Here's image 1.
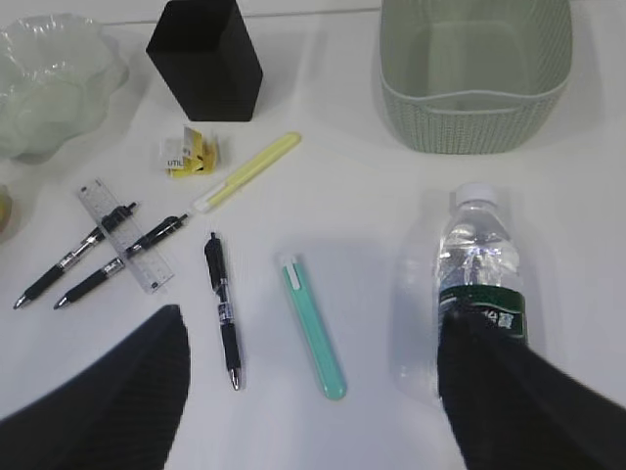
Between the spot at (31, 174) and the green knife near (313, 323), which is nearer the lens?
The green knife near (313, 323)
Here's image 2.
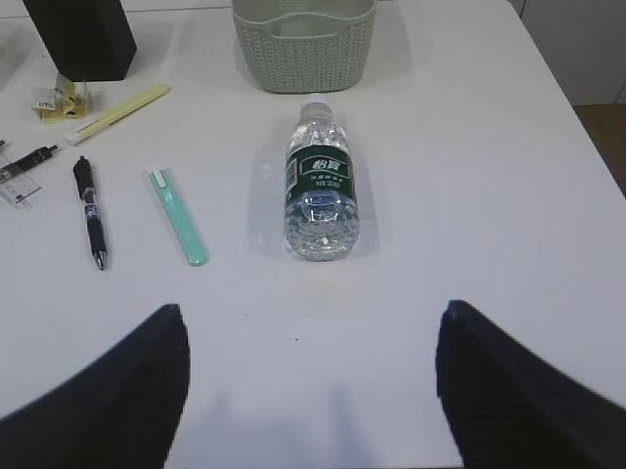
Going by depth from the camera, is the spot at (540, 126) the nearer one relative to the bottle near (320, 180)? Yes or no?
No
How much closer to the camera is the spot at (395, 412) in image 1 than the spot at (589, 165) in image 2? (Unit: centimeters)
10.2 cm
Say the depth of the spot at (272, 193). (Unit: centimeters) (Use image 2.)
About 45.4 cm
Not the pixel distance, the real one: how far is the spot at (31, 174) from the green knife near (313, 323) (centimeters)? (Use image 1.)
About 37.6 cm
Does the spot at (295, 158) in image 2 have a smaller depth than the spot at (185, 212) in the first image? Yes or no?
Yes
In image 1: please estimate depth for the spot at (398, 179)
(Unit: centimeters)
About 45.3 cm
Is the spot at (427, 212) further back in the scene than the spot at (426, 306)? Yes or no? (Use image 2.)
Yes
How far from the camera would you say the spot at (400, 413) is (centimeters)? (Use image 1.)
About 35.8 cm
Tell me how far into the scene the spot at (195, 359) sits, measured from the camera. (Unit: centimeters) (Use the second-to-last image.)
About 40.6 cm
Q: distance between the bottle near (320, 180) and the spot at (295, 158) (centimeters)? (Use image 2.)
About 3.9 cm
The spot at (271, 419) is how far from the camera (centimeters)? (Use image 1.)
About 37.2 cm
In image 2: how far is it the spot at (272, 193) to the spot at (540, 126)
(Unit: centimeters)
About 28.5 cm
